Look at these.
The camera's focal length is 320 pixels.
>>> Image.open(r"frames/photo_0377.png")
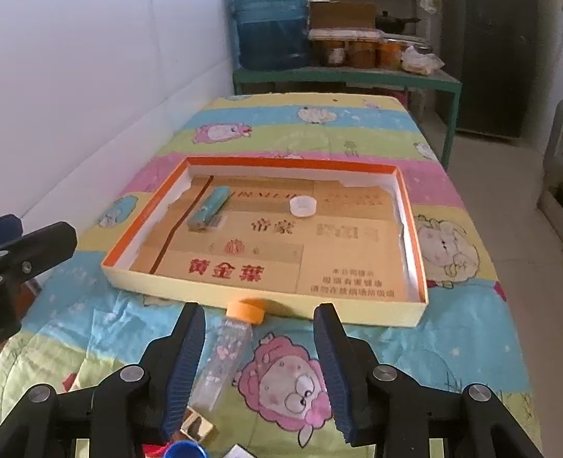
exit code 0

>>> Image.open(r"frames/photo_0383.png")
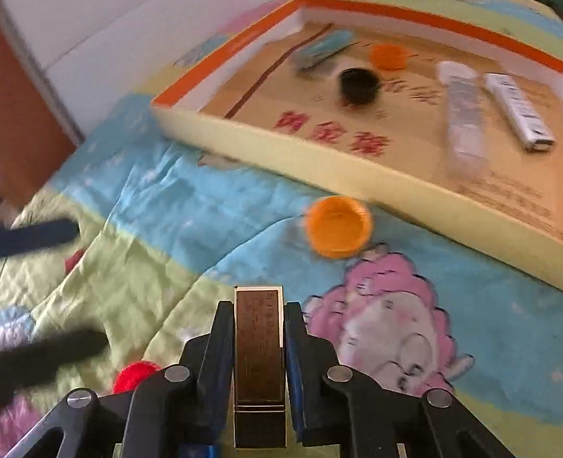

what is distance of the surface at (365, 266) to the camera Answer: 149 mm
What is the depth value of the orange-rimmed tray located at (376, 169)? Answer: 139 mm
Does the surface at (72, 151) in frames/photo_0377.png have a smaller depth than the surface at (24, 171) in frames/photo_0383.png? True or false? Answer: False
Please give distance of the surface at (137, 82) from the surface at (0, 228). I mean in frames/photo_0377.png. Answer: 447 mm
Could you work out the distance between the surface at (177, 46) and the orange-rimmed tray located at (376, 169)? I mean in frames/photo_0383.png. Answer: 307 mm
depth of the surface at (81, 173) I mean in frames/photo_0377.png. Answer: 378 mm
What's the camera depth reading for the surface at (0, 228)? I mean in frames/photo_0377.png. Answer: 136 mm
